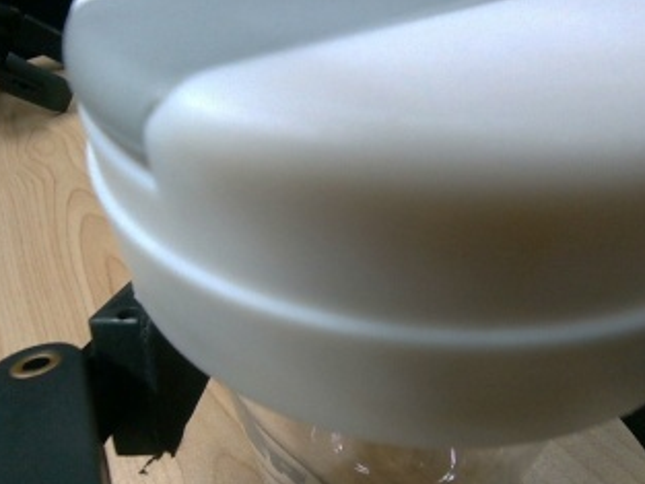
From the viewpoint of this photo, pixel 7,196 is 9.8 in away.
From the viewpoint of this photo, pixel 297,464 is 4.2 in away.
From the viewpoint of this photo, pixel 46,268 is 8.0 in away.
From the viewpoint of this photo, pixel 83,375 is 2.5 in away.
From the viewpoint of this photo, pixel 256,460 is 4.4 in away.
